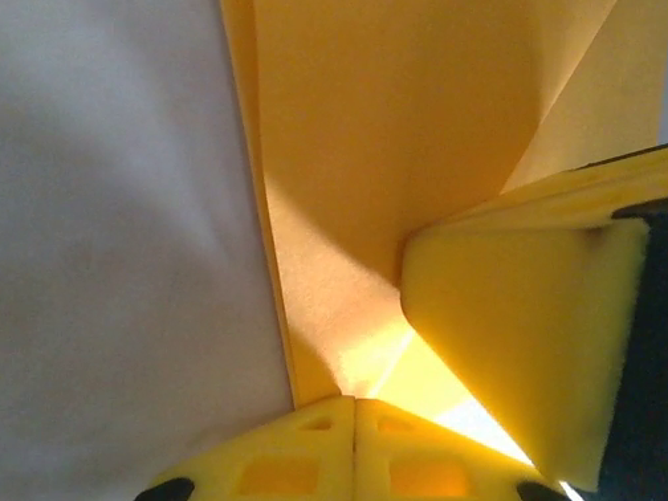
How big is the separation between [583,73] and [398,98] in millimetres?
45

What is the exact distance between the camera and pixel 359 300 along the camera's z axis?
8.6 cm

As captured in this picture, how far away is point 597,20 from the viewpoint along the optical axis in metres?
0.09

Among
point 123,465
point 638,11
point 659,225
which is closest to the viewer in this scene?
point 659,225

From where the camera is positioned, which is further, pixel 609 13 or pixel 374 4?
pixel 609 13

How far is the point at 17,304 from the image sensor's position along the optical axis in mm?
61

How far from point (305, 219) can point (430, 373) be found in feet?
0.15

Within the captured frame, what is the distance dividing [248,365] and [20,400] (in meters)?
0.03

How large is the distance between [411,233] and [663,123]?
0.249ft

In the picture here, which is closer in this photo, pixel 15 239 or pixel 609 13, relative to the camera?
pixel 15 239

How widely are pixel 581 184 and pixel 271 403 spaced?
0.06m

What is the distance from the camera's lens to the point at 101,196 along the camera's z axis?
2.45 inches

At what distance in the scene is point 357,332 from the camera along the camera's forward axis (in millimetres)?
88

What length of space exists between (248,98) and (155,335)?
0.03 meters

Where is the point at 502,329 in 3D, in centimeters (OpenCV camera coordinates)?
(2.2, 1.0, 6.7)

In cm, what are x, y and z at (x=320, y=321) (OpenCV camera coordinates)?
(-0.2, 1.1, 8.3)

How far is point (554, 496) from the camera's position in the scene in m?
0.06

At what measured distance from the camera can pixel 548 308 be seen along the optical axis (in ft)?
0.20

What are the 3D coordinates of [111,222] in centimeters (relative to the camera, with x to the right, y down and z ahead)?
(-2.7, -0.3, 6.4)

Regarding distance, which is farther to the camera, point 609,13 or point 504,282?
point 609,13

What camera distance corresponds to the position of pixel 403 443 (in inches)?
2.90

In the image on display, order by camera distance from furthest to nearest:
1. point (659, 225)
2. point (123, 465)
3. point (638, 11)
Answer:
point (638, 11)
point (123, 465)
point (659, 225)

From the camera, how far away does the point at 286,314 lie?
0.08 meters
